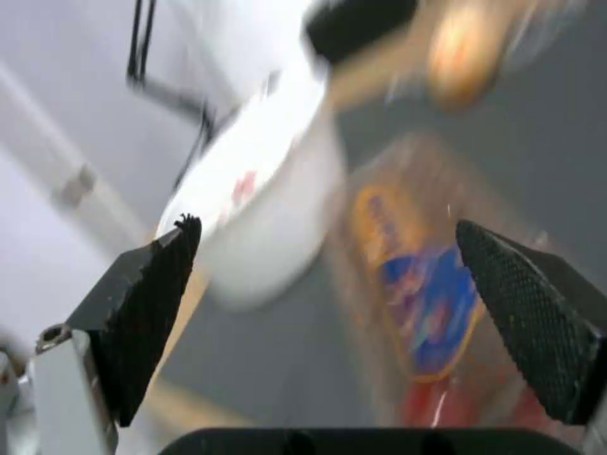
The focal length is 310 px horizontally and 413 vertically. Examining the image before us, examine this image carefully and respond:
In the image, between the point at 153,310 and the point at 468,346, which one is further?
the point at 468,346

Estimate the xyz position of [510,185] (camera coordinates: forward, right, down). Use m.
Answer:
(0.207, 0.140, -0.021)

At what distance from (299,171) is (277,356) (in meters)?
0.122

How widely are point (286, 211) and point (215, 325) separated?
139mm

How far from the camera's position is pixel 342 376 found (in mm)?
213

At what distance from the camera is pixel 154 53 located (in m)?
1.032

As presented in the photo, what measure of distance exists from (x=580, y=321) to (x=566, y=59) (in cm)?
24.1

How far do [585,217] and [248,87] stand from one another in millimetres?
970

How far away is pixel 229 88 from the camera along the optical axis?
995mm

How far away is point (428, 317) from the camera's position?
7.70 inches

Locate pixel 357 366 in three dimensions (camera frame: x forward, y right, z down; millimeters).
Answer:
(210, 37, 72)

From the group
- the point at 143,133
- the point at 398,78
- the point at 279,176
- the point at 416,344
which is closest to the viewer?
the point at 416,344

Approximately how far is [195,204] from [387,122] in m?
0.246

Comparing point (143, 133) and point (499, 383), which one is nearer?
point (499, 383)

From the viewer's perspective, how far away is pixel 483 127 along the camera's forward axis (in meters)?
0.249

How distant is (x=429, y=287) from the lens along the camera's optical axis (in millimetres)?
206

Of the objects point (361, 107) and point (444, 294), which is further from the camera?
point (361, 107)

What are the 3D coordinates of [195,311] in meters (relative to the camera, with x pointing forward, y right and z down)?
(0.392, -0.139, 0.081)

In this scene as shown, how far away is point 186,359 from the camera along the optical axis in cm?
34.6

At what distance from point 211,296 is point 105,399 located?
0.322 metres

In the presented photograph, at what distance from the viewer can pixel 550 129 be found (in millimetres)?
210

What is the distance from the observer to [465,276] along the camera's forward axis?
7.62 inches

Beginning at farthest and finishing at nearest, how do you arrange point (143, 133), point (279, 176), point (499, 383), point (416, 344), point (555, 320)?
1. point (143, 133)
2. point (279, 176)
3. point (416, 344)
4. point (499, 383)
5. point (555, 320)
